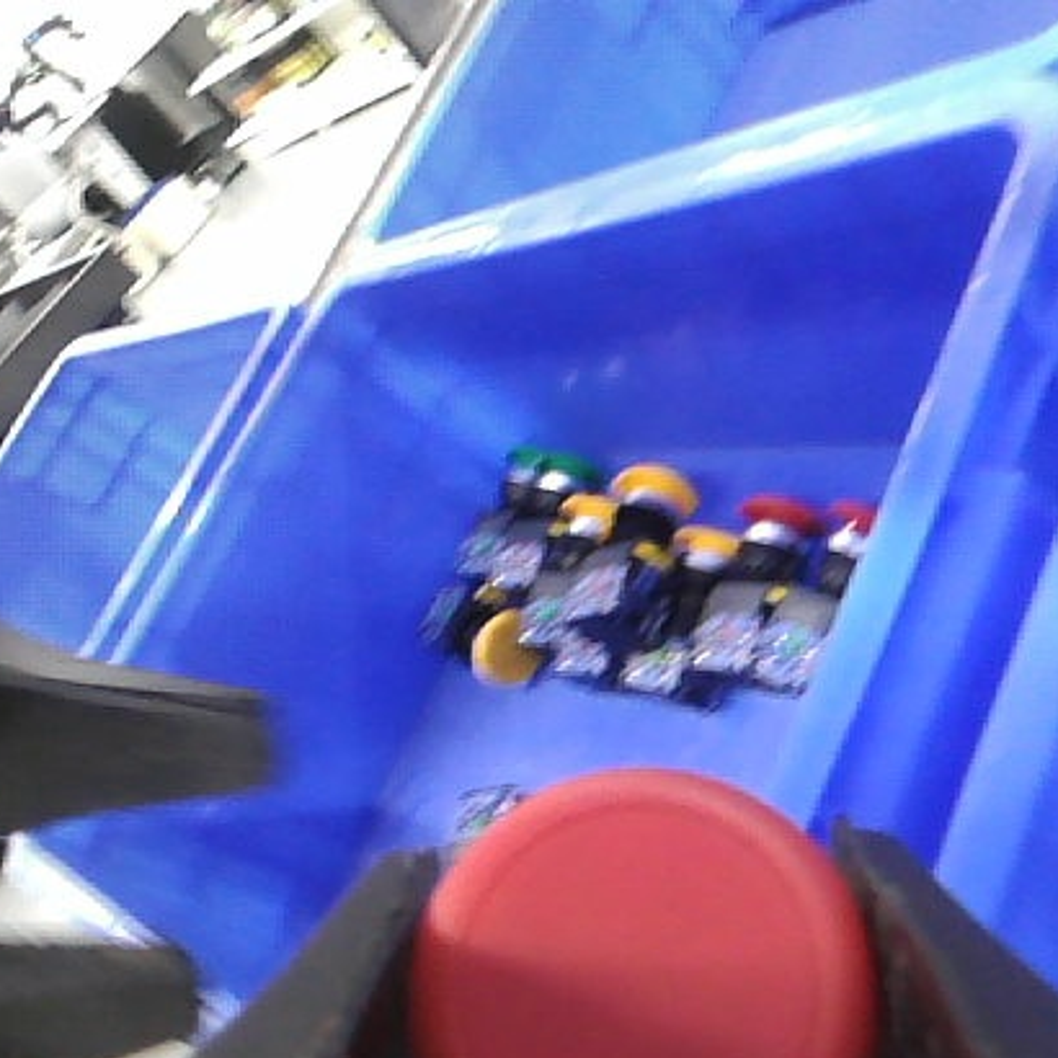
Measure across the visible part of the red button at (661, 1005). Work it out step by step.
Real size ≈ 3.5 cm
Opposite edges: (414, 1005), (873, 1005)
Apparent size = 873 - 414 = 459 px
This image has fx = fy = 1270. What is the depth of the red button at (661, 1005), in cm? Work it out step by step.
Depth = focal length · real size / apparent size = 1270 · 3.5 / 459 = 9.7 cm
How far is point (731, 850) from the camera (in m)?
0.105
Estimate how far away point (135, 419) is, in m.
1.037
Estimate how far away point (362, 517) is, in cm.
66.5
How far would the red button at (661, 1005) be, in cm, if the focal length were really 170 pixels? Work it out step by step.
Depth = focal length · real size / apparent size = 170 · 3.5 / 459 = 1.3 cm
